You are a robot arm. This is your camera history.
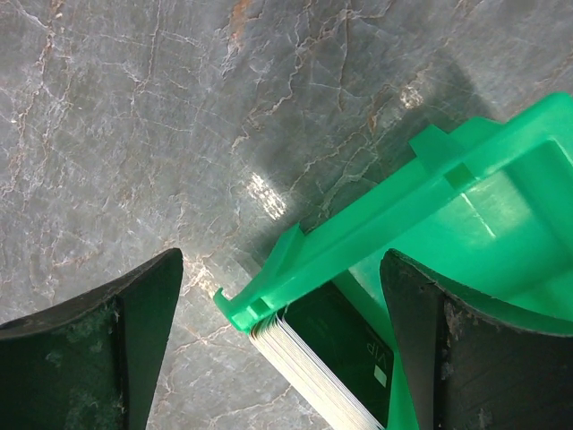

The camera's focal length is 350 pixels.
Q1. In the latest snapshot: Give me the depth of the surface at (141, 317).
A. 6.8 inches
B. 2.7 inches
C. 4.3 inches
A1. C. 4.3 inches

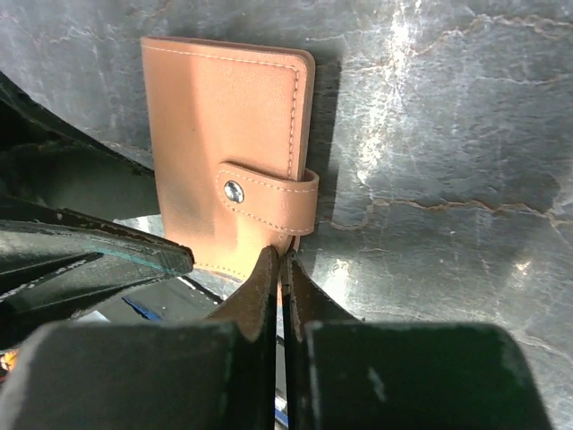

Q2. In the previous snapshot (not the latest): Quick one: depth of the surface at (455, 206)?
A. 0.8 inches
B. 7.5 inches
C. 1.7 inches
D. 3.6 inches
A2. B. 7.5 inches

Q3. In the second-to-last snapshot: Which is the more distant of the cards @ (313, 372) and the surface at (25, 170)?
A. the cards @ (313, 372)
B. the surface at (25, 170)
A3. B. the surface at (25, 170)

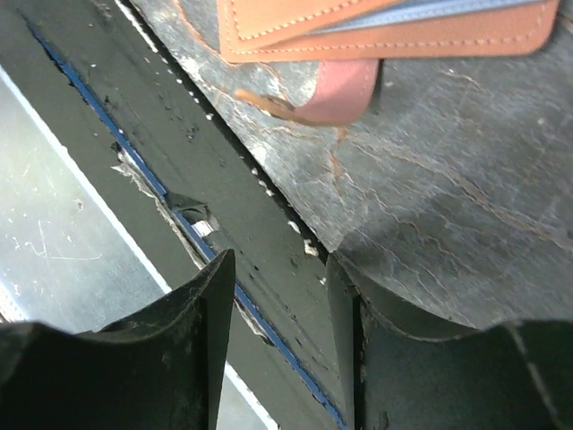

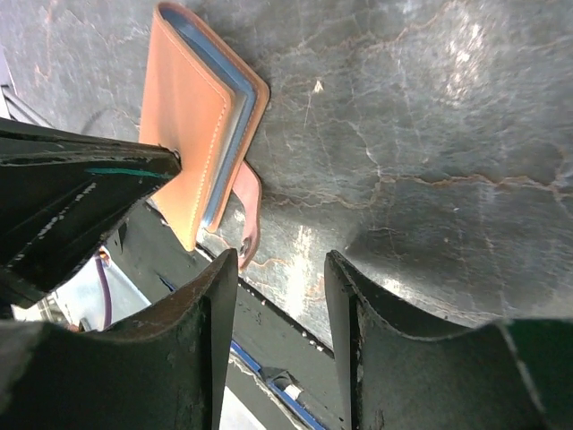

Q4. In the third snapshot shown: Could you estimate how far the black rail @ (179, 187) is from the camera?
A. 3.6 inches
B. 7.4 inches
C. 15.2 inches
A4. B. 7.4 inches

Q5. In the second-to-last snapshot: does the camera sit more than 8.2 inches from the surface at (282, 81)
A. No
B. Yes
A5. A. No

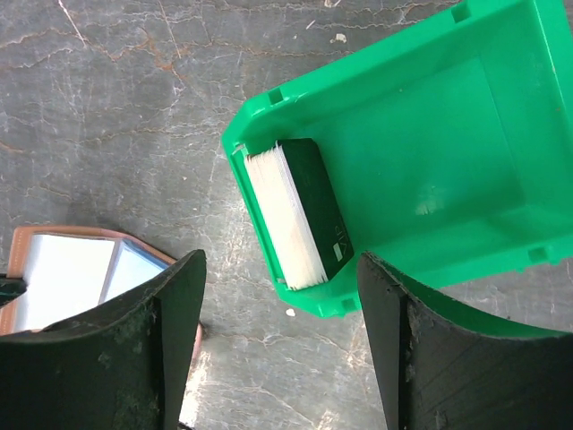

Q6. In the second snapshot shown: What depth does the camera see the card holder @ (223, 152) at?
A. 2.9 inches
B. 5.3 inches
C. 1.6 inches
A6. B. 5.3 inches

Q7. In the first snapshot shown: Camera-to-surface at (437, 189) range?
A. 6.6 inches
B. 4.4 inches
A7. B. 4.4 inches

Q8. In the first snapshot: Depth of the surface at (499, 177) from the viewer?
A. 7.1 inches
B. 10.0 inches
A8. A. 7.1 inches

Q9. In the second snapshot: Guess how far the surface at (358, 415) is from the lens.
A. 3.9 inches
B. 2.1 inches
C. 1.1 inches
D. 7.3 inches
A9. C. 1.1 inches

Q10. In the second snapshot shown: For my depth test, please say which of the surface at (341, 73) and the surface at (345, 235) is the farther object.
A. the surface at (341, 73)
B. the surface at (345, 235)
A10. B. the surface at (345, 235)

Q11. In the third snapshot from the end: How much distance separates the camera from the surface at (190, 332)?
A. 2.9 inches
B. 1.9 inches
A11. A. 2.9 inches

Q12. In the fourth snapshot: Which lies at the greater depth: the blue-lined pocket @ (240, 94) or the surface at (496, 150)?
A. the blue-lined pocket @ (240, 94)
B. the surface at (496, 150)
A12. A. the blue-lined pocket @ (240, 94)

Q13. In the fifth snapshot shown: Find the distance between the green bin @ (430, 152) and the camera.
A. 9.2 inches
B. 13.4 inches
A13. A. 9.2 inches

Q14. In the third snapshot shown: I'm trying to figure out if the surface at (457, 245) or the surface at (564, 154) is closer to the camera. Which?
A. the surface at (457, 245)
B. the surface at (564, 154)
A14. B. the surface at (564, 154)

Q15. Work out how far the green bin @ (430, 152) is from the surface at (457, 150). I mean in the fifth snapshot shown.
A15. 0.7 inches

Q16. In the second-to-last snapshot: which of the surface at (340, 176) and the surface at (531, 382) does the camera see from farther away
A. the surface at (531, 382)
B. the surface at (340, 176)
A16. B. the surface at (340, 176)

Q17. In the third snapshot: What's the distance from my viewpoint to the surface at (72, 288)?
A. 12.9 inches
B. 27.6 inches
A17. A. 12.9 inches

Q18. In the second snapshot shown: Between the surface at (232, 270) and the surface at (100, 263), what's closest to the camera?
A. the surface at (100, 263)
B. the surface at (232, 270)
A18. A. the surface at (100, 263)

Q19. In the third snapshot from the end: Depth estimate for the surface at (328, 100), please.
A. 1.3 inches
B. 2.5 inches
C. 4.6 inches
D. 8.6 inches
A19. C. 4.6 inches

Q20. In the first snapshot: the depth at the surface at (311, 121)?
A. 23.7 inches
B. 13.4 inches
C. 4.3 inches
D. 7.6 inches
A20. D. 7.6 inches

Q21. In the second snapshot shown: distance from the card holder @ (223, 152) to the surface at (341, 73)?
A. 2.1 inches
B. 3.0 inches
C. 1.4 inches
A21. A. 2.1 inches

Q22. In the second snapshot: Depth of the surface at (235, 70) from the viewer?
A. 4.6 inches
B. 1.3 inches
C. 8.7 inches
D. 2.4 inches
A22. A. 4.6 inches

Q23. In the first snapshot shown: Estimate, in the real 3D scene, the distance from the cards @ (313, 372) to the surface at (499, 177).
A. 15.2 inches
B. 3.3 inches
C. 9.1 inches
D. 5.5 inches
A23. D. 5.5 inches

